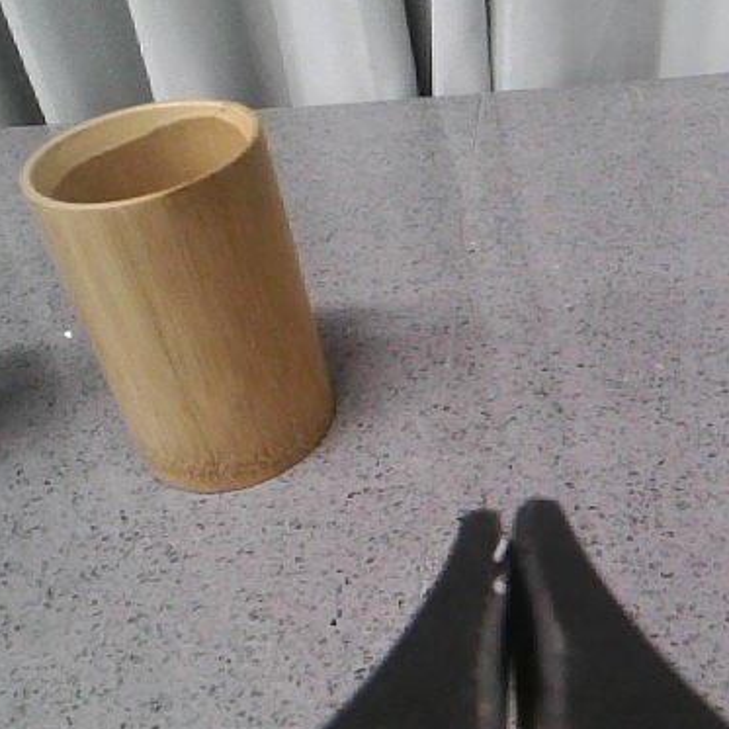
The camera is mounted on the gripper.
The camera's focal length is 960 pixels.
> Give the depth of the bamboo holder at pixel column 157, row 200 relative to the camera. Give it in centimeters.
Estimated at 30 cm.
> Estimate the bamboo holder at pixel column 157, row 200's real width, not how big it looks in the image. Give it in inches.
Best guess: 3 in.
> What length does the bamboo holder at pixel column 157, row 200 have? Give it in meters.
Probably 0.15 m.
